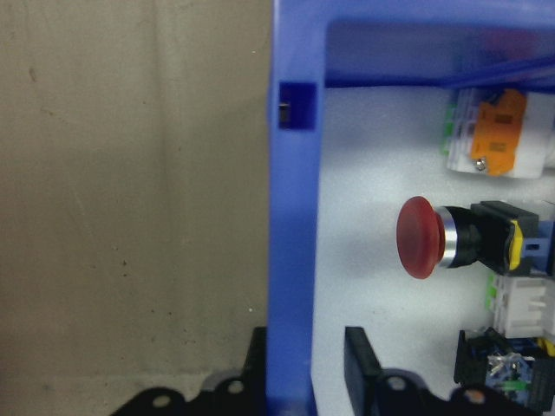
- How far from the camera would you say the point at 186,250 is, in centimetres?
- 22.1 cm
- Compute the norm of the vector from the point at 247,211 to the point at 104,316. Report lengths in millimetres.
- 103 mm
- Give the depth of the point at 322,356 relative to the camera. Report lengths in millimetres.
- 228 mm
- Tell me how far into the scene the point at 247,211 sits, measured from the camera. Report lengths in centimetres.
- 21.7 cm
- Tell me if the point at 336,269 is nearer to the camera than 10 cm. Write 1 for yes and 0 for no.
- 0
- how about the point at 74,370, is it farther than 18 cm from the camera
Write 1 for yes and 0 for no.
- 1
